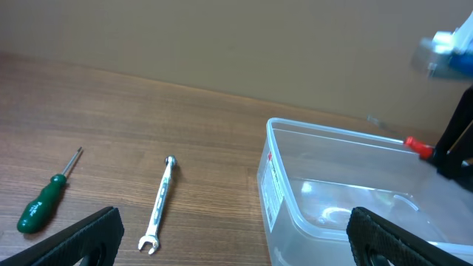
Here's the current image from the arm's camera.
Query: how far ahead along the gripper direction is the container located at 332,170
In centimetres, please. A rough figure will do. Tell me briefly.
Result: 25 cm.
Query: how far ahead along the gripper direction is the white label located at 273,196
In centimetres, please. A rough figure will do. Tell me briefly.
Result: 13 cm.
Query: how far ahead along the gripper direction is the wrench located at 150,237
In centimetres, please. A rough figure will do. Tell me briefly.
Result: 10 cm.
Query: how far ahead along the gripper direction is the green screwdriver located at 35,217
In centimetres, please. A rough figure will do. Tell me briefly.
Result: 10 cm.
Query: For the white label located at 273,196, what's the left/right correction for the gripper? In centimetres, please. A rough figure will do. Answer in a sentence.
Result: It comes to 4 cm right.
Query: How far to the left or right of where the gripper is pointing is the container located at 332,170? In centimetres, please. A rough figure will do. Tell me briefly.
Result: Best guess: 15 cm right.
